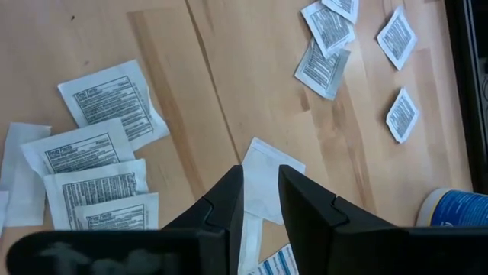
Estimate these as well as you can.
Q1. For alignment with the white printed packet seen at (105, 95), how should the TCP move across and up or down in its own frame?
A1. Left: 0.100 m, up: 0.024 m

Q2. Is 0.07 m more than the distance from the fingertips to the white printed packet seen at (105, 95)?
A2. No

